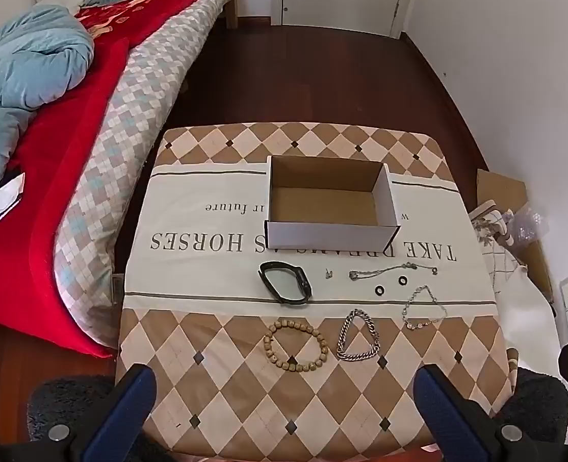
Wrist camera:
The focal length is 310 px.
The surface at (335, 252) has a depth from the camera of 17.9 inches.
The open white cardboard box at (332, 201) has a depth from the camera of 19.7 inches.
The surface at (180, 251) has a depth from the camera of 17.6 inches.
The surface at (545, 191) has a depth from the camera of 30.3 inches.
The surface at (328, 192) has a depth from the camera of 20.2 inches.
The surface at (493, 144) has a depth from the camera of 42.0 inches.
